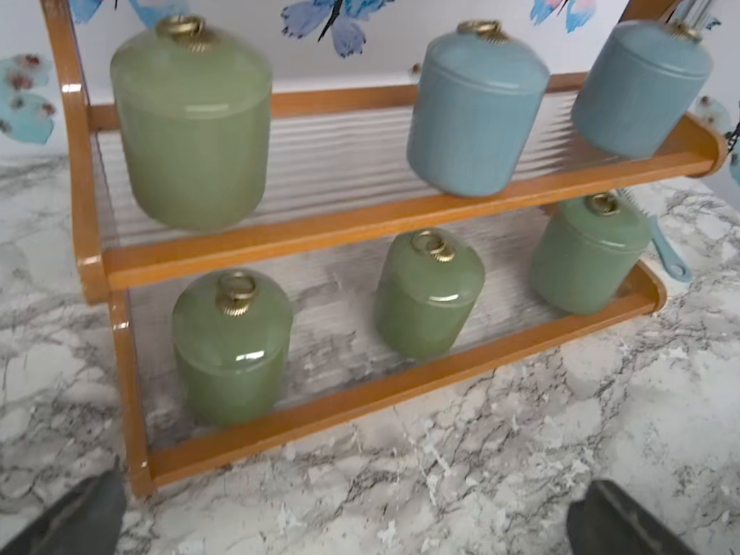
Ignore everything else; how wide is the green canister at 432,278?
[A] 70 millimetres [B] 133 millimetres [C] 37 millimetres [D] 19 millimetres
A
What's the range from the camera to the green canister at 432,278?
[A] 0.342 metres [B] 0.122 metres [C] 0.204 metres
A
